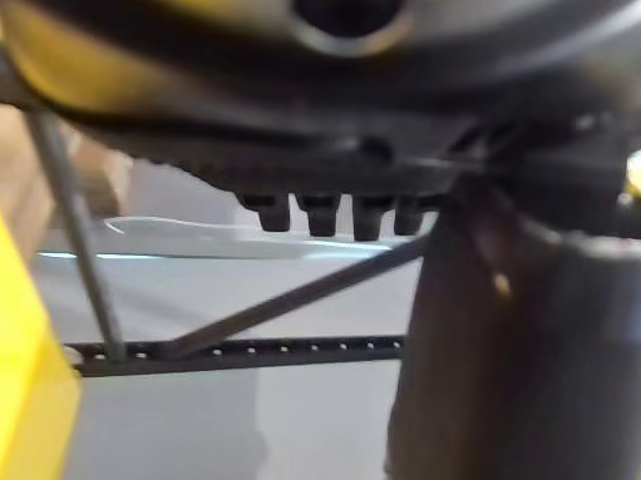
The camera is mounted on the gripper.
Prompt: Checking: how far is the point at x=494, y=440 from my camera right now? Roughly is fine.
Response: The camera is 5 cm from the point at x=494, y=440.

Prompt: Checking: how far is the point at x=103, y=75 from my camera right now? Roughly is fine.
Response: The camera is 5 cm from the point at x=103, y=75.

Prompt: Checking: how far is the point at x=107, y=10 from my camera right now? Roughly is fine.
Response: The camera is 4 cm from the point at x=107, y=10.

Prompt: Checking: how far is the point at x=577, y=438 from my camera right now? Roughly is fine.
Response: The camera is 4 cm from the point at x=577, y=438.

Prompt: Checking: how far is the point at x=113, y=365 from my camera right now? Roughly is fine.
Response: The camera is 59 cm from the point at x=113, y=365.

